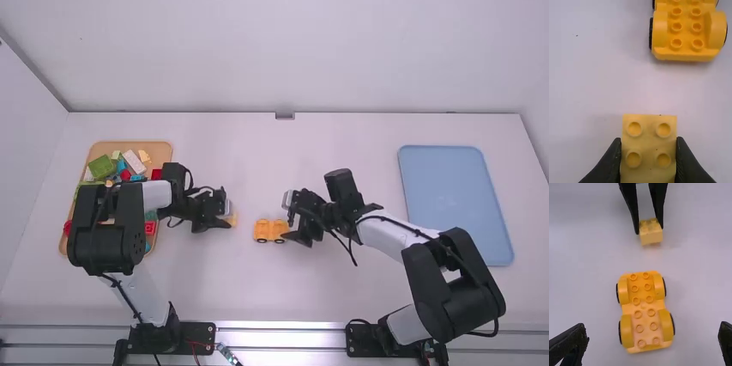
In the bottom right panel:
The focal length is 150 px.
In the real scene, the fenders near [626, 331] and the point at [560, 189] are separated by 33cm, point to point.
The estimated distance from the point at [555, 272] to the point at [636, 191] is 16cm.
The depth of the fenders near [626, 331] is 15cm.
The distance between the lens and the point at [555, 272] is 23cm.
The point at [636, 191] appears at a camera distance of 19cm.
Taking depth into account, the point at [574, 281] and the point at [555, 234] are 10cm apart.
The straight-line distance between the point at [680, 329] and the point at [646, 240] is 13cm.
